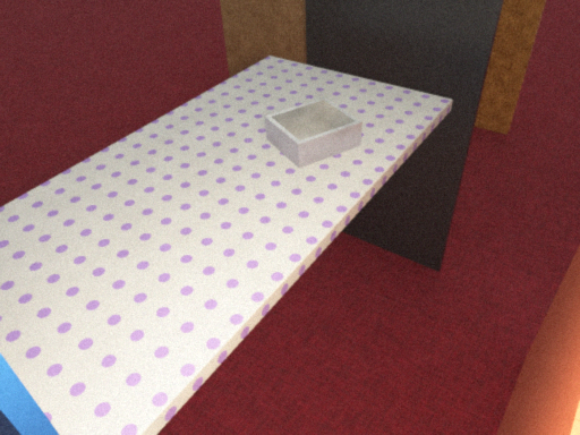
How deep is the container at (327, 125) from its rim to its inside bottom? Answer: 4.3 cm.
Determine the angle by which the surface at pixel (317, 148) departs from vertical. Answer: 0 deg.
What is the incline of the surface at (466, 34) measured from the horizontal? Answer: 90 deg.
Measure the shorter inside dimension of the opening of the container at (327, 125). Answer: 10.8 cm.
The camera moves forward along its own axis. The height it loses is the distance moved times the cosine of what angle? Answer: 50 deg.
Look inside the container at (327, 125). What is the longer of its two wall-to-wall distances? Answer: 12.4 cm.
